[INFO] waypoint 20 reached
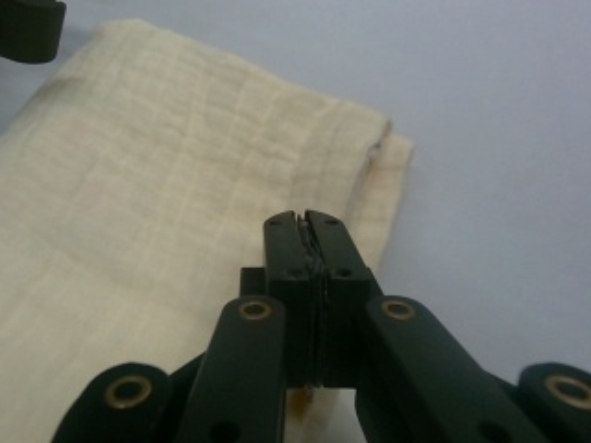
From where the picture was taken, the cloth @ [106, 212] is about 13.4 centimeters away.
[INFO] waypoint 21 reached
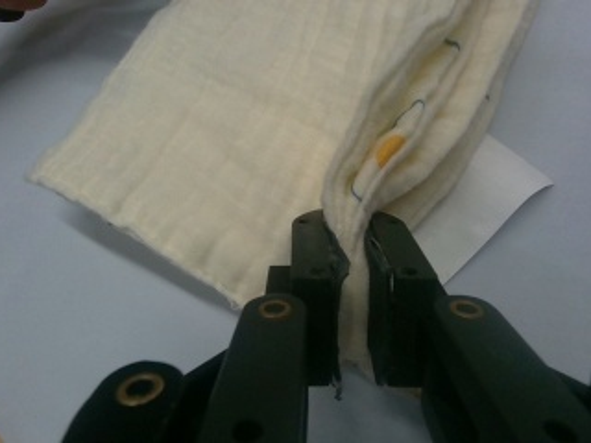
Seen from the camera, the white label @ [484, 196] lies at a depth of 10.1 centimeters.
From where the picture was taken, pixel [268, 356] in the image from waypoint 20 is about 6.2 centimeters away.
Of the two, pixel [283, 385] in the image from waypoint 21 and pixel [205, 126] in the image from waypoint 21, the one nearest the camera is pixel [283, 385] in the image from waypoint 21.
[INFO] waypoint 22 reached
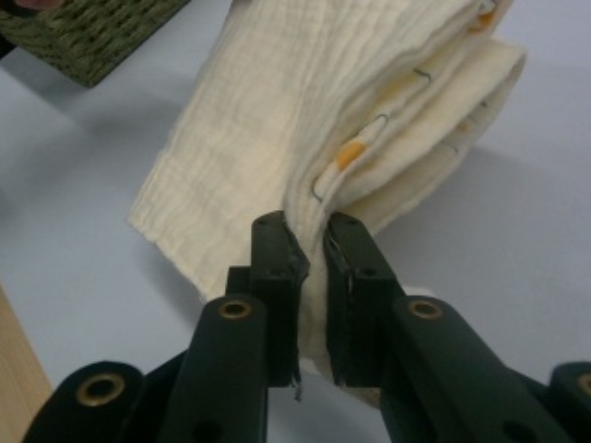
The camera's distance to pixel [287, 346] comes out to 8.1 centimeters.
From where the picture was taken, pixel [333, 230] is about 9.7 centimeters away.
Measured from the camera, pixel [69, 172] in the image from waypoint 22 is 28.7 centimeters away.
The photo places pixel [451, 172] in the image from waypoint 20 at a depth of 15.6 centimeters.
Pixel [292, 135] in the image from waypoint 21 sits 14.5 centimeters from the camera.
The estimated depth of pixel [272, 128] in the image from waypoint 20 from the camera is 16.1 centimeters.
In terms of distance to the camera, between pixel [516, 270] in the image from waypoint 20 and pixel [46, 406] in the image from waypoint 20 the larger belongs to pixel [516, 270] in the image from waypoint 20.
